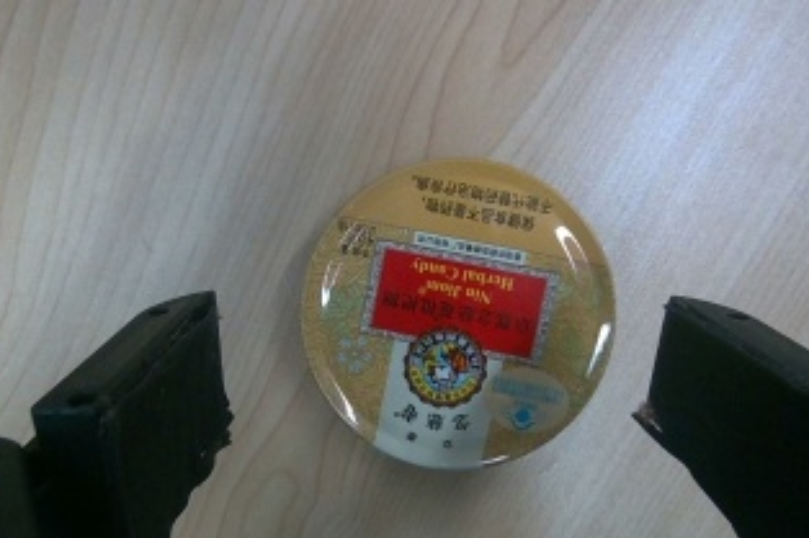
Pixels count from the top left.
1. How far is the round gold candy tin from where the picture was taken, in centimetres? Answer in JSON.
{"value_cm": 12.3}
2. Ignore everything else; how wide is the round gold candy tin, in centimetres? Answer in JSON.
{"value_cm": 6.9}
